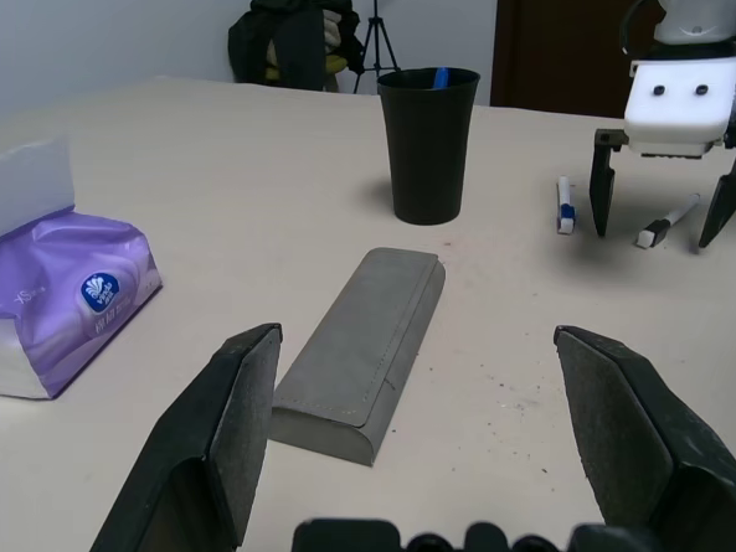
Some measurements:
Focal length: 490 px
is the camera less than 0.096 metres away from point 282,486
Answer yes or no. no
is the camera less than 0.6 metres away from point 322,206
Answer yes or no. yes
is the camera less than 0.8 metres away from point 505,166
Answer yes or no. yes
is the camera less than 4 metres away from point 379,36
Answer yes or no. yes
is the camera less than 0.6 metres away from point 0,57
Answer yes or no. no
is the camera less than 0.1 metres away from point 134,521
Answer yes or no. yes
